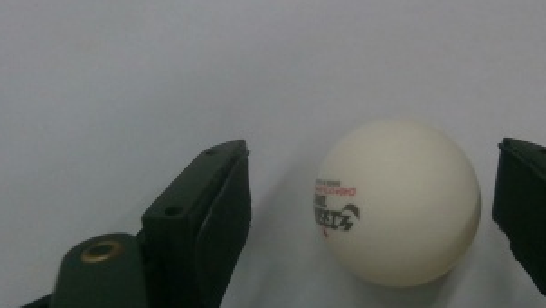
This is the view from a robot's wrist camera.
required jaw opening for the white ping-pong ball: 3.8cm
